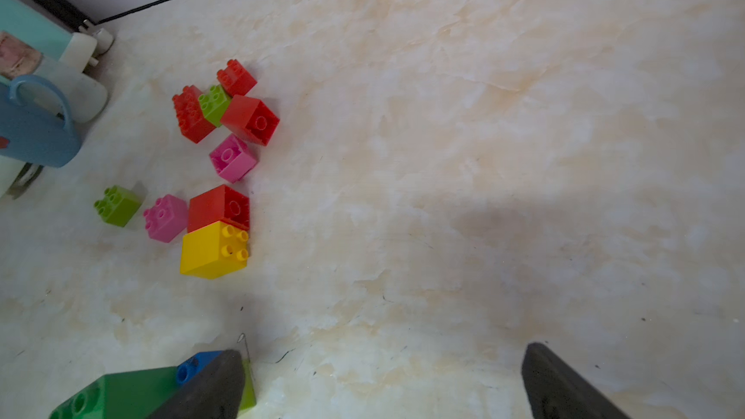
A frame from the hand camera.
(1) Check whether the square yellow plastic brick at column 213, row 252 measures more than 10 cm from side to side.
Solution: No
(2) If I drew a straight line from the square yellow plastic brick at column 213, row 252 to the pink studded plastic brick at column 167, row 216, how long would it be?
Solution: I get 9.2 cm.
